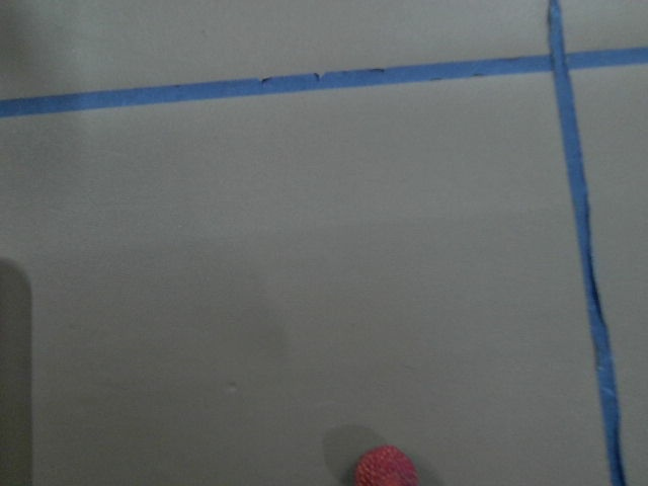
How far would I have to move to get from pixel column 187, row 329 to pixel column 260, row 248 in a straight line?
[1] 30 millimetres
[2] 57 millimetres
2
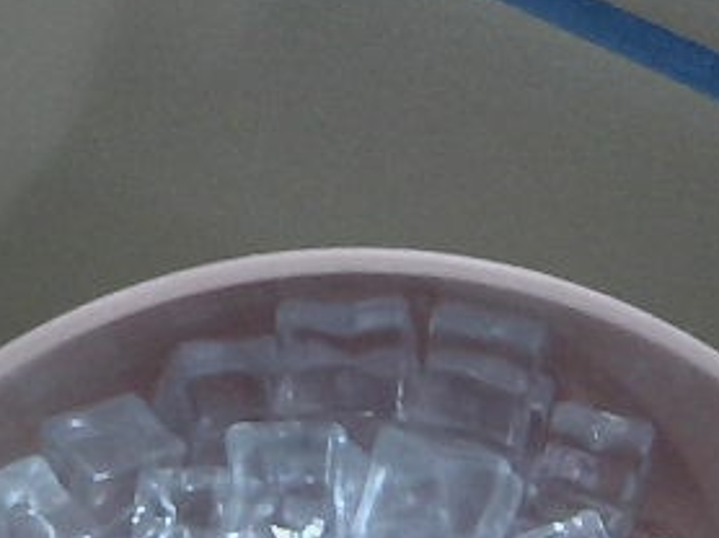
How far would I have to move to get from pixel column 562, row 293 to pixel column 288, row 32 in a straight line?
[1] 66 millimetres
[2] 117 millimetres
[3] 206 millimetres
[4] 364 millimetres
2
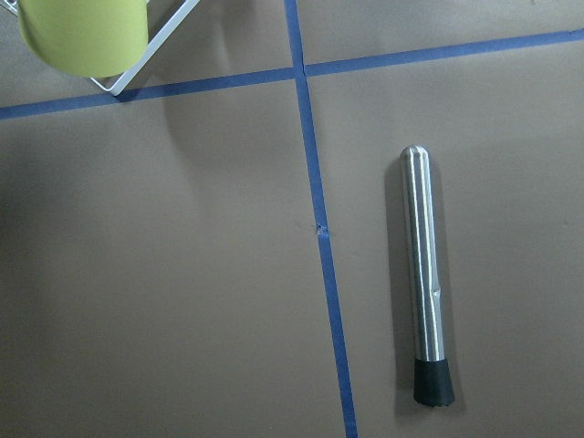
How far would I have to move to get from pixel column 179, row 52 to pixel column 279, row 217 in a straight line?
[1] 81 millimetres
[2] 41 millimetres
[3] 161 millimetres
3
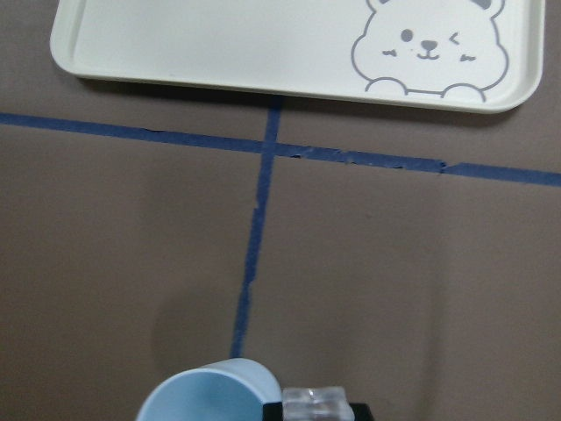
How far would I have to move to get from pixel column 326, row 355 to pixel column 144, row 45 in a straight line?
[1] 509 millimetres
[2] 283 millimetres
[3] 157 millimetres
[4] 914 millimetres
2
